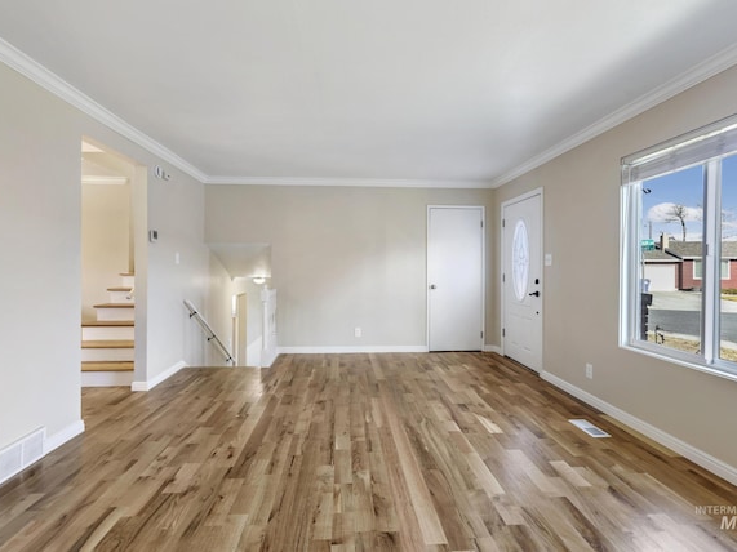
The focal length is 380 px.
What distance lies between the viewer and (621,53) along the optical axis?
220 cm

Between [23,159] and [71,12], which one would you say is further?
[23,159]

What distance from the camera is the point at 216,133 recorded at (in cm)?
365

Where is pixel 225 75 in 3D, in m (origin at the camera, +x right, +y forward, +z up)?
(-0.93, 2.52, 1.31)

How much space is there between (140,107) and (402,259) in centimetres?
359

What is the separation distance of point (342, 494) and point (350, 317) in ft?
11.6

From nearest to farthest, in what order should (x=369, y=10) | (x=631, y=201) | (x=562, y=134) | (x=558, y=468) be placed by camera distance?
(x=369, y=10)
(x=558, y=468)
(x=631, y=201)
(x=562, y=134)

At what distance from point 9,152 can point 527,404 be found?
4214mm

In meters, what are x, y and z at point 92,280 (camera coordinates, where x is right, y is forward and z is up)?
(-3.75, 5.28, -0.06)

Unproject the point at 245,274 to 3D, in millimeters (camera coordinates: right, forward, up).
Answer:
(-2013, 6337, 33)

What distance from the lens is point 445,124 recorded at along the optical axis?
3335 mm

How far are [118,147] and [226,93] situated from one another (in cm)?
134

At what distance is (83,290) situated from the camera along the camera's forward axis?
524cm

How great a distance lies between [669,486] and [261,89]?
357 centimetres

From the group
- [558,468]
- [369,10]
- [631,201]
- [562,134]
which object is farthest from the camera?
[562,134]

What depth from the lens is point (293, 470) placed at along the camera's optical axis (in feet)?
7.73

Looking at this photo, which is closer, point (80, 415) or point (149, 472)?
point (149, 472)

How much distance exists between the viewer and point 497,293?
18.2ft

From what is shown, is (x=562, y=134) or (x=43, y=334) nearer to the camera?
(x=43, y=334)

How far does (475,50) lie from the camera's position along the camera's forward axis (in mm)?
2199

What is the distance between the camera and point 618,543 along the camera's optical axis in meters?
1.70

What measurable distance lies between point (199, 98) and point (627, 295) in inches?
146

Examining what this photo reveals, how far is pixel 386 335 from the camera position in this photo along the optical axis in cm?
561
